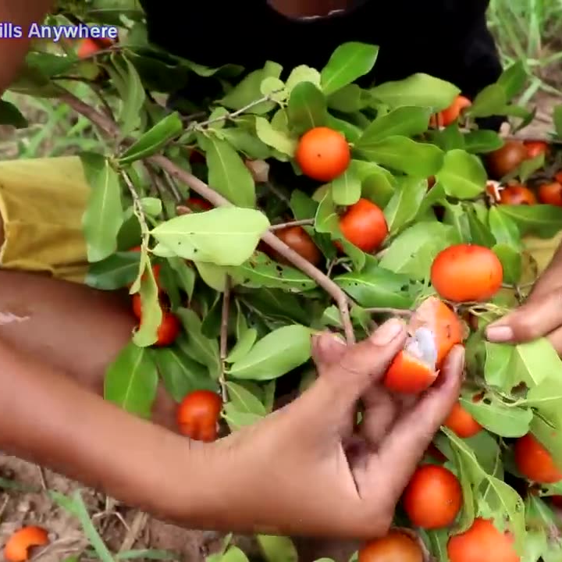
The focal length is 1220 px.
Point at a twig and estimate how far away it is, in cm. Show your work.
Location: (225, 203)
Opposite edges: (66, 91), (354, 333)
Size in pixels = √((354 - 66)² + (333 - 91)²) = 376 px
Real size ≈ 25.5 cm
Distance = focal length · real size / size in pixels = 1220 · 25.5 / 376 = 82.7 cm
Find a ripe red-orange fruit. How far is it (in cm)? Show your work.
Location: (425, 347)
Opposite edges: (400, 391), (447, 305)
Size in pixels = √((447 - 400)² + (391 - 305)²) = 98 px
Real size ≈ 5.9 cm
Distance = focal length · real size / size in pixels = 1220 · 5.9 / 98 = 73.4 cm
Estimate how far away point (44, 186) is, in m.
1.052
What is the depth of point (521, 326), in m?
0.774
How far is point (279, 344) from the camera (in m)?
0.808
